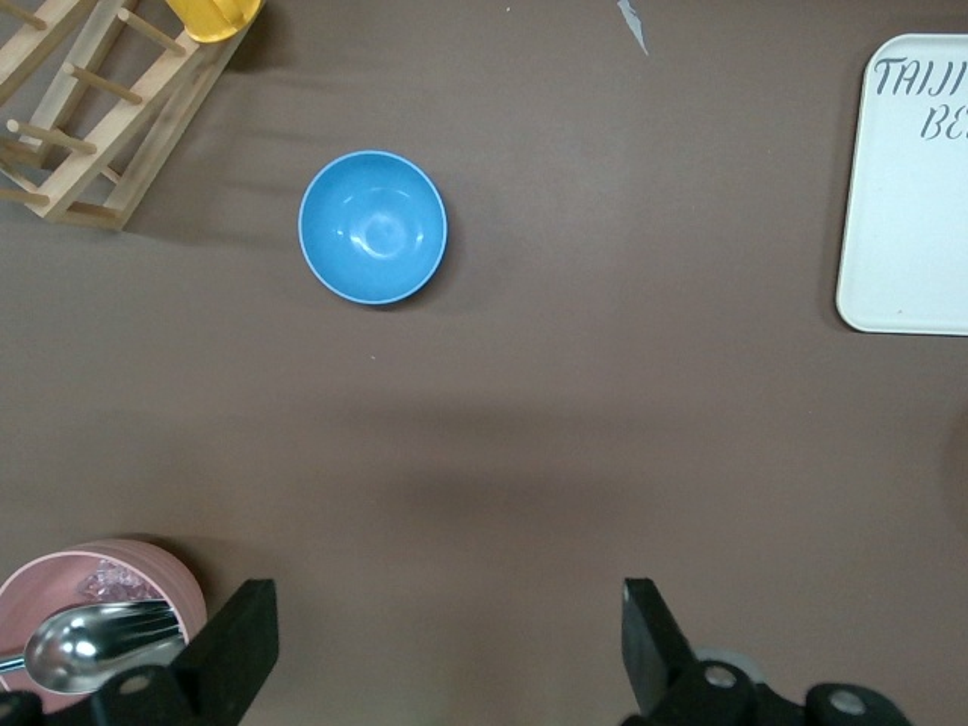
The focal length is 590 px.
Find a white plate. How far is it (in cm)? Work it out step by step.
Pixel: (902, 283)
Endpoints: (902, 37), (902, 331)
Span in the image = 331 - 37 = 294 px
True span ≈ 26.4 cm
Distance from the camera = focal length * true span / span in the image = 590 * 26.4 / 294 = 53.0 cm
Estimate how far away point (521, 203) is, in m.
0.559
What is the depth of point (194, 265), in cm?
58.5
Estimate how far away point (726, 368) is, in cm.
57.4
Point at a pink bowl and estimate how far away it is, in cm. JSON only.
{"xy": [41, 589], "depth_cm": 60.0}
